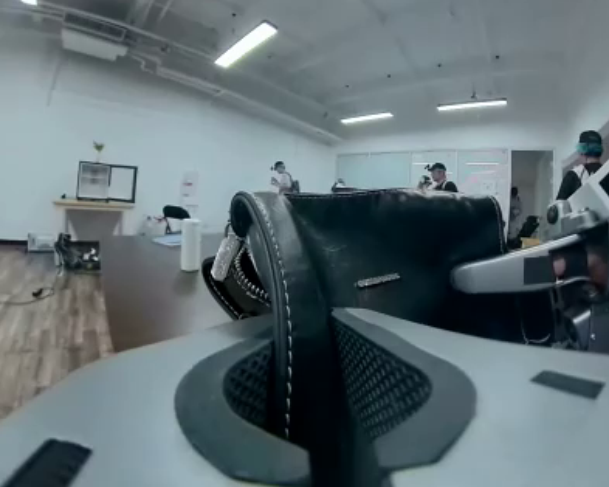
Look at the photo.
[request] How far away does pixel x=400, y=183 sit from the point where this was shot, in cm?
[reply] The depth is 518.8 cm.
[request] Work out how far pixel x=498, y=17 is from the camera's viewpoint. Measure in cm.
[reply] I'd estimate 164.6 cm.
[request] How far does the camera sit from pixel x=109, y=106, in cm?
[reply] Roughly 258.7 cm.
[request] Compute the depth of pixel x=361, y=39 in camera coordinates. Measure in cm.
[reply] Looks like 282.5 cm.
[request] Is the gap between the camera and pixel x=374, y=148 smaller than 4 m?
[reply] No.
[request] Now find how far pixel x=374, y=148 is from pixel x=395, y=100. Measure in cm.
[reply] I get 134.4 cm.
